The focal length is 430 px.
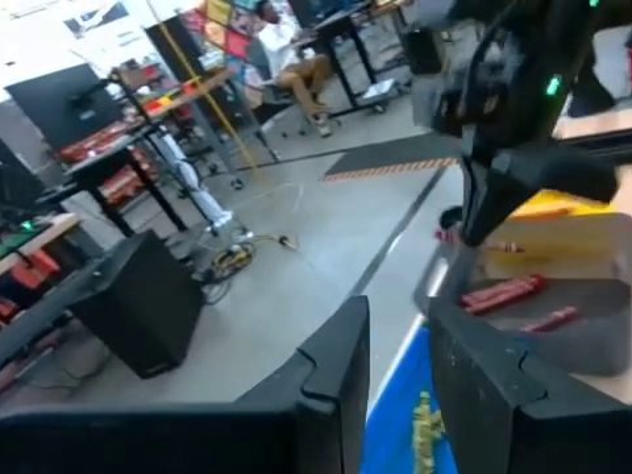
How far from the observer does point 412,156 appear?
3.102m

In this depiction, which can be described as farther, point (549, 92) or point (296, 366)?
point (549, 92)

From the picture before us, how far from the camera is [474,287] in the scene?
19.85 inches

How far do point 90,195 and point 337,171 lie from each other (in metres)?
1.877

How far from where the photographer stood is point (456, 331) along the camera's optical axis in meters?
0.082

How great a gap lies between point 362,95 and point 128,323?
11.344 ft

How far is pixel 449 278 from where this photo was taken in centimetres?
48.3

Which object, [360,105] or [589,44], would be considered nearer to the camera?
[589,44]

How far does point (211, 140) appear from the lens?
4293 millimetres

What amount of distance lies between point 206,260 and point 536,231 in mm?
2991

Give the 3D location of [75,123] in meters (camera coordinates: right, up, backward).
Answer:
(-1.546, 0.738, -2.927)

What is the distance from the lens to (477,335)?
3.08 inches

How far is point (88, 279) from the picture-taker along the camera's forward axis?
2321 millimetres

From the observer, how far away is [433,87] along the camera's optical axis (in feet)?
0.994

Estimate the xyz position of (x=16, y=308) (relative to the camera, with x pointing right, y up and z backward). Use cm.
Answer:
(-165.6, -40.1, -253.5)

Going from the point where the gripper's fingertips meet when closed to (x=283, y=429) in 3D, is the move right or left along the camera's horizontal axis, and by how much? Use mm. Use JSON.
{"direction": "left", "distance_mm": 24}

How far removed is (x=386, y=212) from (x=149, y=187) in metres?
1.942

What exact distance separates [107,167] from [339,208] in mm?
1628

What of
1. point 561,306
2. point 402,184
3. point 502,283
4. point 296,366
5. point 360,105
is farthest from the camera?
point 360,105

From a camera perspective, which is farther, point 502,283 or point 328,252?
point 328,252

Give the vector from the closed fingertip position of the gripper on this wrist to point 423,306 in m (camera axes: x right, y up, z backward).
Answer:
(0.086, -0.049, -0.312)

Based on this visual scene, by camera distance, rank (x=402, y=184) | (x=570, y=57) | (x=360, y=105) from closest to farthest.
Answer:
(x=570, y=57), (x=402, y=184), (x=360, y=105)

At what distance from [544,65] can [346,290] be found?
1.906m

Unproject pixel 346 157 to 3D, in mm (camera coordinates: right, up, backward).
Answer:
(278, 693, -3718)

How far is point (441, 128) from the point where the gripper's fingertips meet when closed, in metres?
0.227

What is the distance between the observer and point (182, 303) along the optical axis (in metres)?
2.557

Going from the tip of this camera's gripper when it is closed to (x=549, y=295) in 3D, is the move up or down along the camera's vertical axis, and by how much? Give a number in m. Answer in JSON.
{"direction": "down", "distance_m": 0.044}
